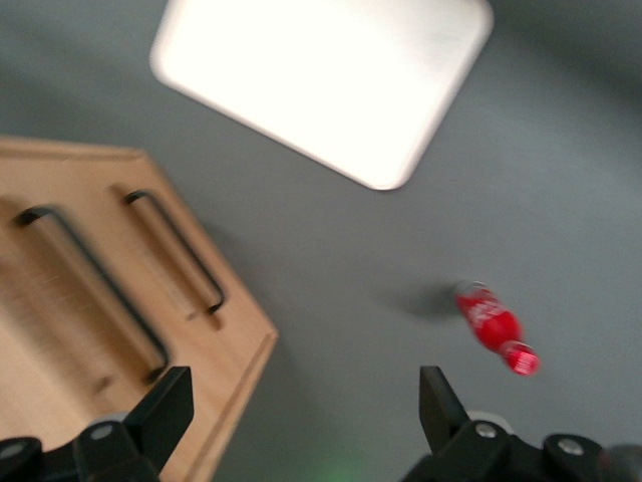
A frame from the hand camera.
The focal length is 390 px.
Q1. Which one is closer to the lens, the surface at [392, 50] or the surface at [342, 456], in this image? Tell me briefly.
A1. The surface at [392, 50] is closer.

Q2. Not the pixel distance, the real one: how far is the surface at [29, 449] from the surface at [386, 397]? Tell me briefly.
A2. I get 58.6 centimeters.

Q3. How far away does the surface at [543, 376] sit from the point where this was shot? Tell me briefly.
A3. Somewhere near 58.8 centimeters.

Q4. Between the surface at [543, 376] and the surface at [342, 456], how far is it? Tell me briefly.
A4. Just about 34.7 centimeters.

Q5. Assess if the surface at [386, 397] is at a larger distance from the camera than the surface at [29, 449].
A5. Yep

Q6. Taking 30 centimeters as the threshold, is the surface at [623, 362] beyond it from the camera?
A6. Yep

